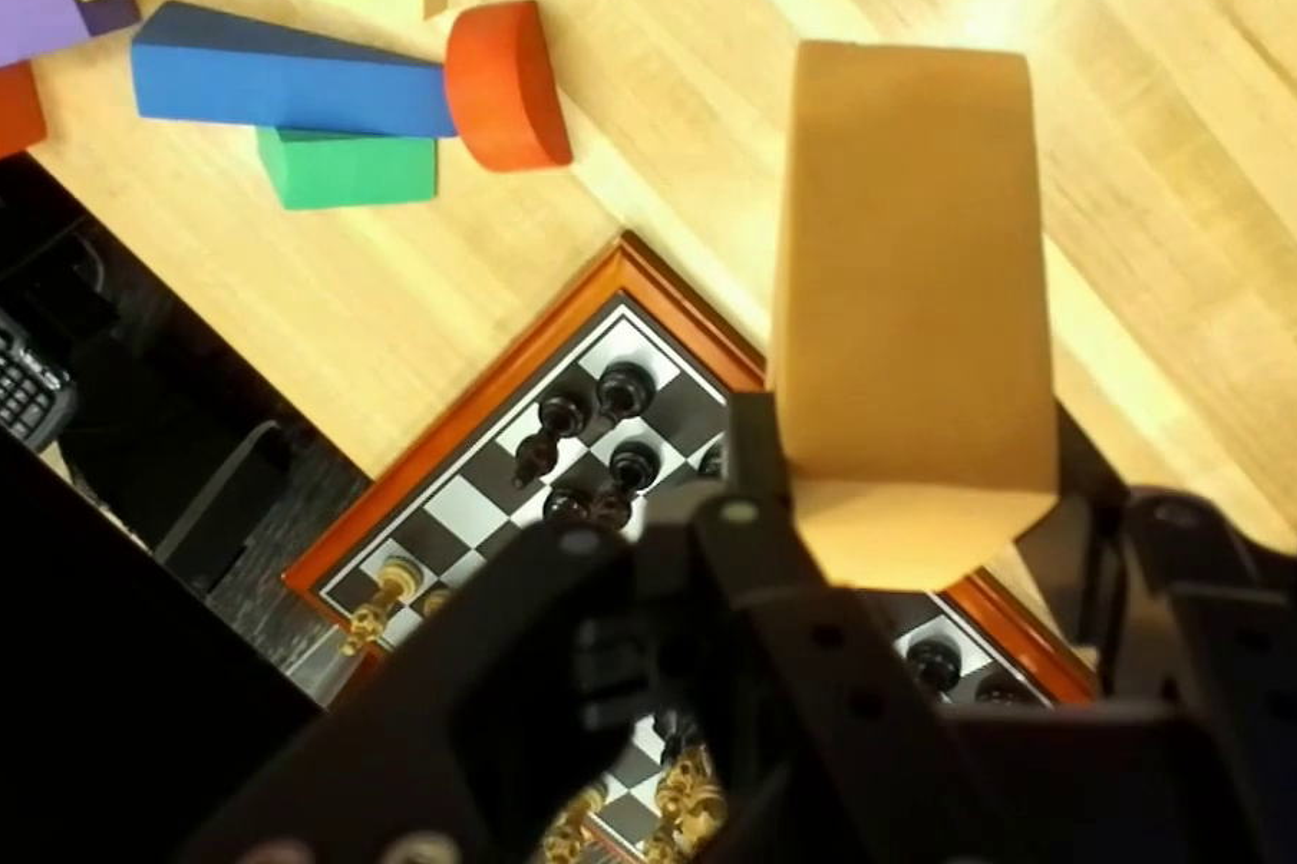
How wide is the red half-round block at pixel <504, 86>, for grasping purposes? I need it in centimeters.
5 cm
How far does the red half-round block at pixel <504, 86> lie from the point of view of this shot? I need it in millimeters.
471 mm
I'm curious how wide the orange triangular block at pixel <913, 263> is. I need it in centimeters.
4 cm
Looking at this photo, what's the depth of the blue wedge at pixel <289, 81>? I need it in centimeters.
49 cm
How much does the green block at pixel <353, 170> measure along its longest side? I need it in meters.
0.08 m
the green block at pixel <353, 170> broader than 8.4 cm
no
